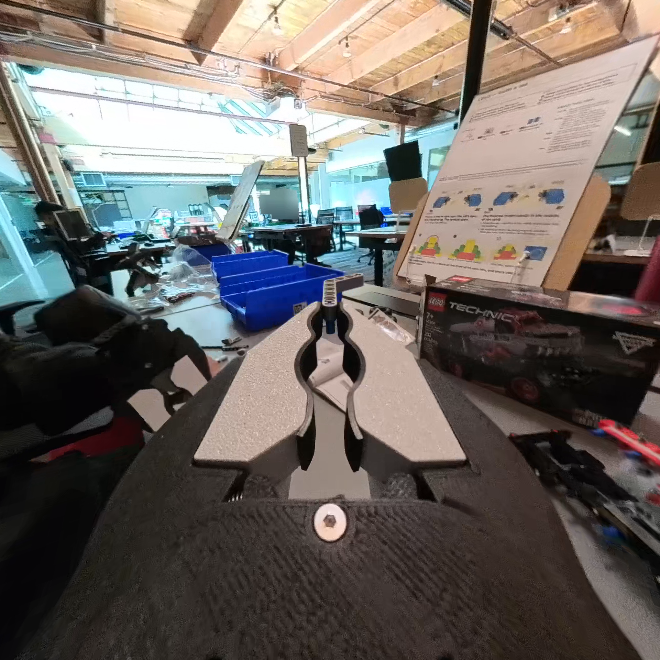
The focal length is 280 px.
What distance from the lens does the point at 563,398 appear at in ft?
1.110

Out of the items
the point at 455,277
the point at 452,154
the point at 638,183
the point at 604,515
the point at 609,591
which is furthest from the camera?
the point at 638,183

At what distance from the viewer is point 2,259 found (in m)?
4.317

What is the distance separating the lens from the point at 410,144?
1.839 meters

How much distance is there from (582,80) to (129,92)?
21.508ft

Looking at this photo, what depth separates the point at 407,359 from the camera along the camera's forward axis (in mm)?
94

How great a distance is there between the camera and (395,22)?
4.129 m

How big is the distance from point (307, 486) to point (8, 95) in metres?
5.772

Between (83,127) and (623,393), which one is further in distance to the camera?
(83,127)

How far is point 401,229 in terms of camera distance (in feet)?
7.734

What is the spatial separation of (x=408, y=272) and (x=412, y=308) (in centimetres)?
15.2

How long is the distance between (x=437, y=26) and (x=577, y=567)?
5.976m

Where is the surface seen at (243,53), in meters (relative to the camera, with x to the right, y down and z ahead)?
(-1.435, -4.590, 4.595)

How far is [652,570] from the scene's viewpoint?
186 mm

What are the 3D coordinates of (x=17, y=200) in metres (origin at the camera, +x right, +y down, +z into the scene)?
(-5.039, -2.078, 4.458)

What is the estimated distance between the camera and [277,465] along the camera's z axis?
2.72 inches

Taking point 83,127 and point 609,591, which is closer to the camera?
point 609,591

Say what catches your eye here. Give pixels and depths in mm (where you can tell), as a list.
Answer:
- Lego set box [535, 342]: 344 mm
- poster board [517, 178]: 497 mm
- grey bent Lego beam [337, 287]
